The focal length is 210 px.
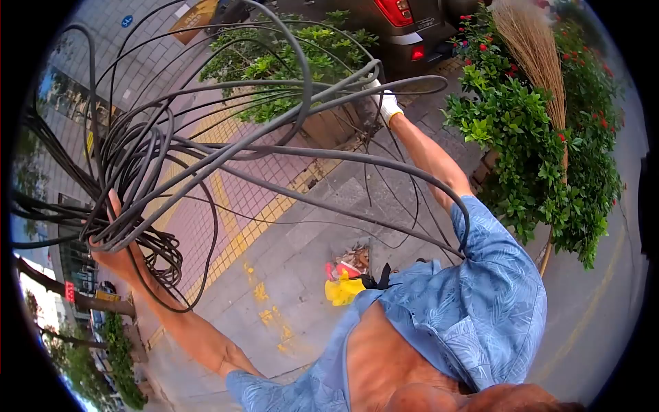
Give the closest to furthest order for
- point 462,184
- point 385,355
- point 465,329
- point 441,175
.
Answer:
point 465,329
point 385,355
point 462,184
point 441,175

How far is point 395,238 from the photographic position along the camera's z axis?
1569 millimetres

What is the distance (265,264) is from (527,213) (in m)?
2.012

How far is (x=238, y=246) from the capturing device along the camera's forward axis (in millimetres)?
2109

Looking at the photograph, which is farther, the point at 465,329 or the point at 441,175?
the point at 441,175

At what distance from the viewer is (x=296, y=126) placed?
15.3 cm

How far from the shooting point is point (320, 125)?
1.776 m

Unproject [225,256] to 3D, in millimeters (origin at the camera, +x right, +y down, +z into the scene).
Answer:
(-1236, 580, 2139)

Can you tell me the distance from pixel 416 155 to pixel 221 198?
252.5cm

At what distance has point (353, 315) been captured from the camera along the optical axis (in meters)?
0.370

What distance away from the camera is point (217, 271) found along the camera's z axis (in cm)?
215.4

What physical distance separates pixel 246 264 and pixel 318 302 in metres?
0.858

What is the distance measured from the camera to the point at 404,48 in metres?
1.183

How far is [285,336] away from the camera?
1.673 metres

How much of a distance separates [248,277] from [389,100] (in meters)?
2.008

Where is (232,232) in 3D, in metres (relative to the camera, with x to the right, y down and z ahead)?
(-1.158, 0.308, 2.185)

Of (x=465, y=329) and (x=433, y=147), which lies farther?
(x=433, y=147)

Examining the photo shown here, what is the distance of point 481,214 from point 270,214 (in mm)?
1908

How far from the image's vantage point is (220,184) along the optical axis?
2515mm

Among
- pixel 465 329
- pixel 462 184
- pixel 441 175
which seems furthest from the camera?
pixel 441 175

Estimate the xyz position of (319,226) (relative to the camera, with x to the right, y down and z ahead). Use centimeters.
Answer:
(-13.3, 18.1, 184.3)

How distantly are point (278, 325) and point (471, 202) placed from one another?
1975 millimetres
